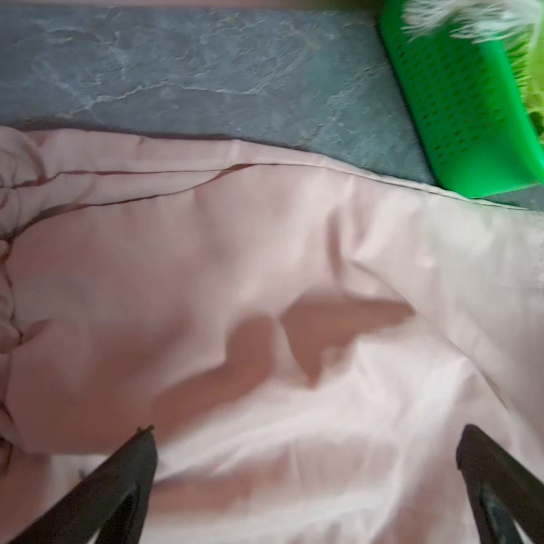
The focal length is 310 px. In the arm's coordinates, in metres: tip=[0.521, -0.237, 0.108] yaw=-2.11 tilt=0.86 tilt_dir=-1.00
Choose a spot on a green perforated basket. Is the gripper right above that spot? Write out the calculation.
Green perforated basket: at (484, 152)
Spot straight below the gripper: (230, 411)
Offset right in the picture ≈ 0.175 m
Offset up in the picture ≈ 0.172 m
Picture right, in the arm's axes = (cos(yaw), sin(yaw)) = (cos(-2.11), sin(-2.11)) = (-0.513, -0.858)
Picture up, in the arm's axes = (-sin(yaw), cos(yaw)) = (0.858, -0.513)
Move = offset right × picture right + offset up × picture up = 0.175 × (-0.513, -0.858) + 0.172 × (0.858, -0.513) = (0.058, -0.238) m
New position = tip + move = (0.521, -0.237) + (0.058, -0.238) = (0.579, -0.475) m
Distance to move = √(0.058² + (-0.238)²) = 0.245 m
Lined up (within 0.02 m)? 0.245 ≥ 0.02, so no
